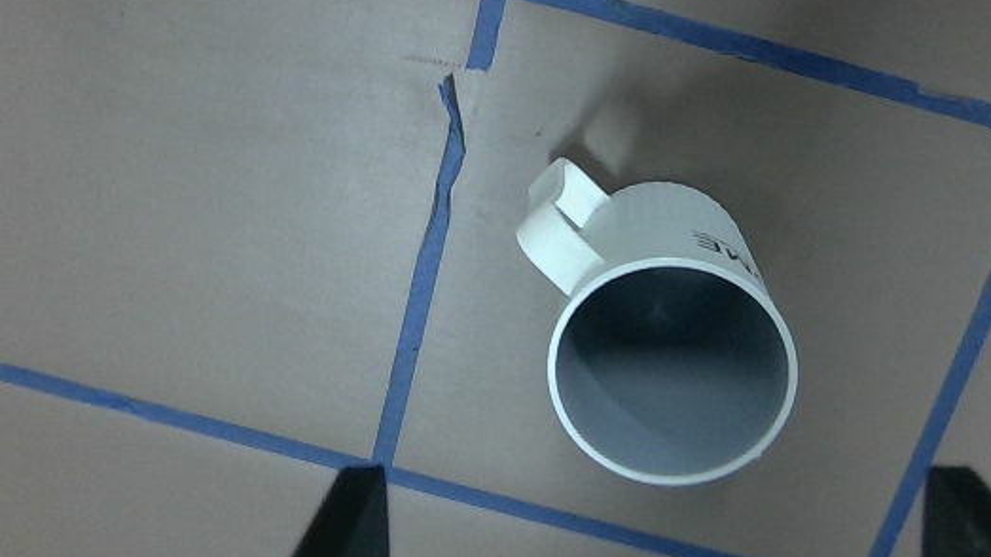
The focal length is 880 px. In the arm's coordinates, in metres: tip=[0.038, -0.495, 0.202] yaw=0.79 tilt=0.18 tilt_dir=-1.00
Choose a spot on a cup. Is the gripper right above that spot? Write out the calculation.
Cup: pixel (671, 359)
Going straight down, the gripper lands at: (629, 167)
Error right in the picture: about 0.017 m
Error up in the picture: about -0.079 m
Picture right, in the arm's axes = (cos(yaw), sin(yaw)) = (cos(0.79), sin(0.79)) = (0.704, 0.710)
Picture up, in the arm's axes = (-sin(yaw), cos(yaw)) = (-0.710, 0.704)
Move = error right * picture right + error up * picture up = 0.017 * (0.704, 0.710) + (-0.079) * (-0.710, 0.704) = (0.068, -0.044) m
New position = tip + move = (0.038, -0.495) + (0.068, -0.044) = (0.106, -0.539) m
Distance to move = sqrt(0.068^2 + (-0.044)^2) = 0.081 m
Lined up (within 0.02 m)? 0.081 >= 0.02, so no
